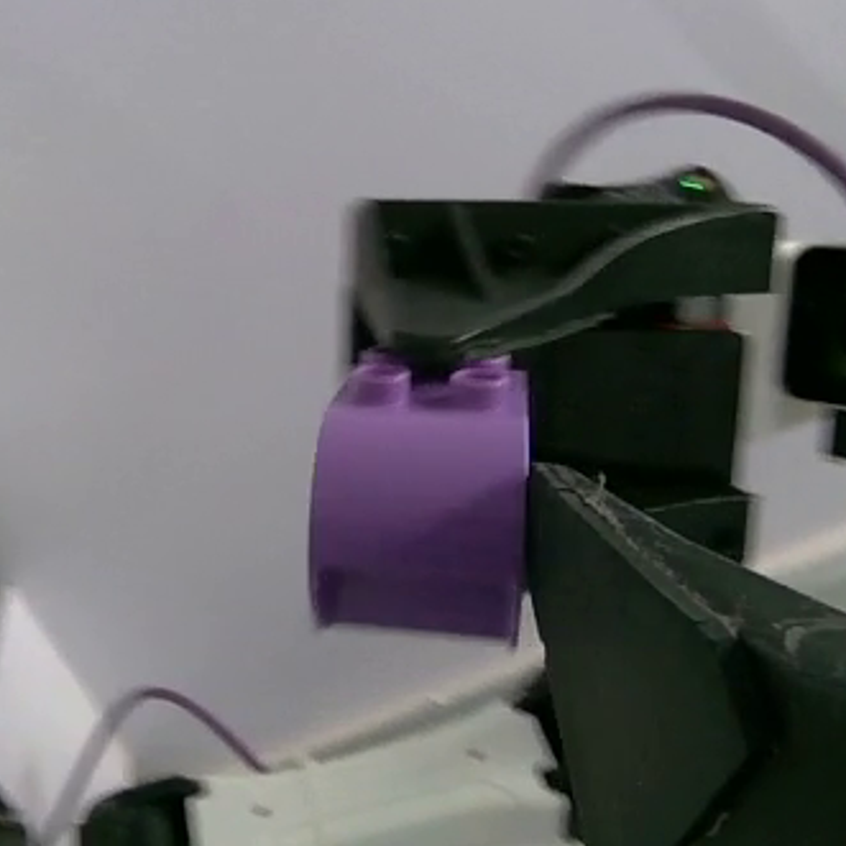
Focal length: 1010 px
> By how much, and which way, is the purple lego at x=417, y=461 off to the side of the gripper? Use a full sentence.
Relative to the jaws, the side-to-side position of the purple lego at x=417, y=461 is 27 mm right.
